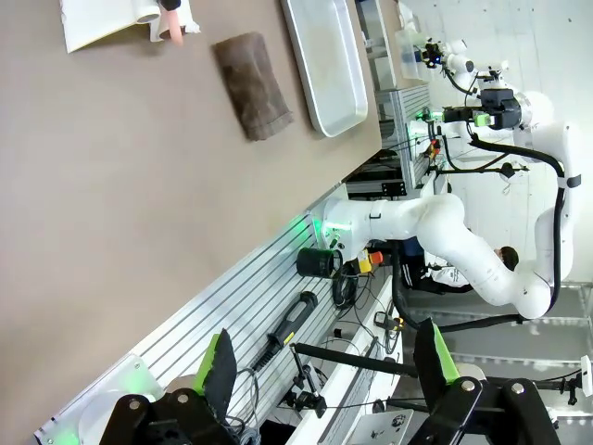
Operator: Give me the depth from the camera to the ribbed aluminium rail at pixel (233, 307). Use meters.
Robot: 0.688 m.
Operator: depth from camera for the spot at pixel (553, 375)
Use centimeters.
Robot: 225.3 cm.
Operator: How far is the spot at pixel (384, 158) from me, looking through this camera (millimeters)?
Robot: 2011 mm.
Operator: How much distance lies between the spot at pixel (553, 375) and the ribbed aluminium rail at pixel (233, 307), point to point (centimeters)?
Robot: 322.8 cm.
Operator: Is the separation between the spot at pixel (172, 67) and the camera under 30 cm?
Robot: No.
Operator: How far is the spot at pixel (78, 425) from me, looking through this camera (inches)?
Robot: 14.6 in.
